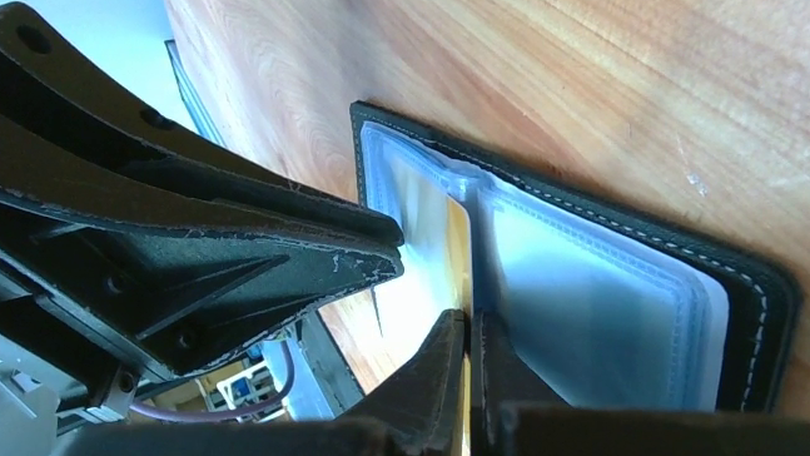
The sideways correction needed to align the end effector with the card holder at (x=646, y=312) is 3.9 centimetres to the right.
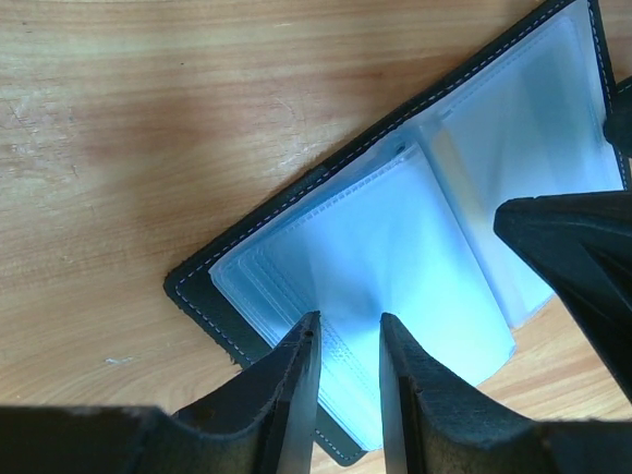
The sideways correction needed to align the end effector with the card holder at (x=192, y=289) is 4.4 centimetres to the left.
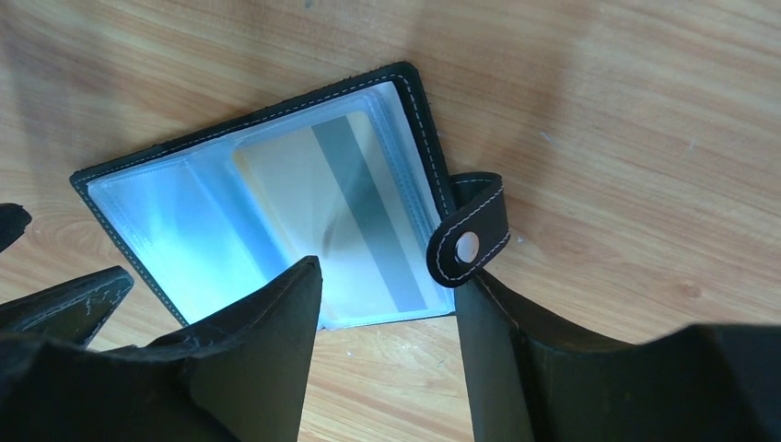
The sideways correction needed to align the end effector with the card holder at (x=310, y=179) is 2.2 centimetres to the left.
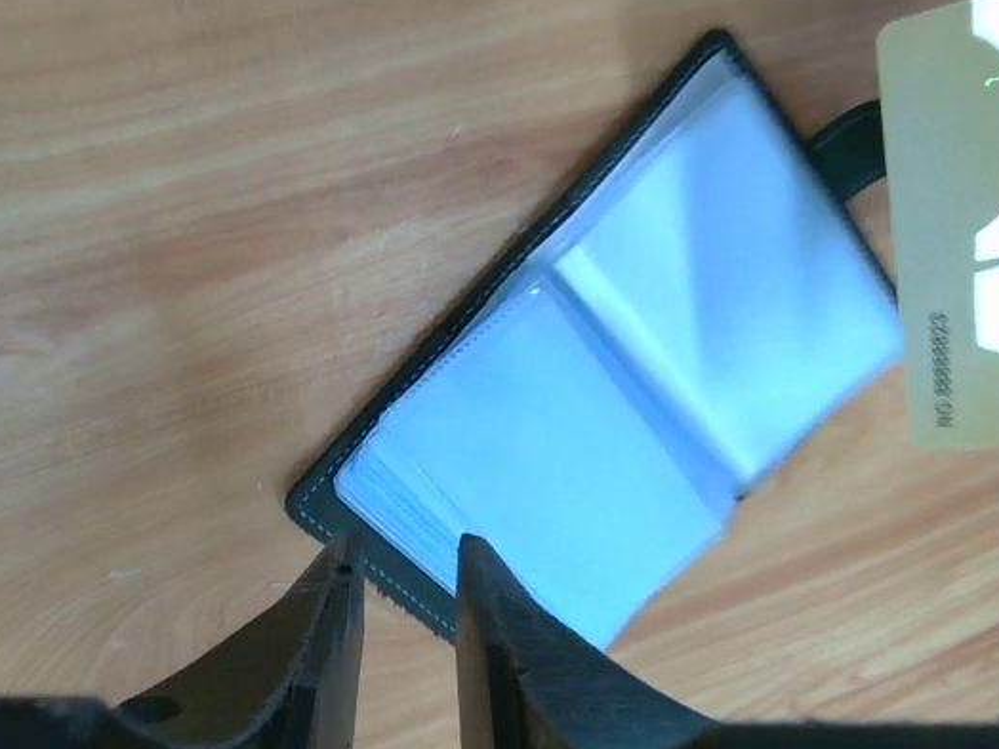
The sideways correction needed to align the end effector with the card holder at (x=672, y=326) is 6.6 centimetres to the right.
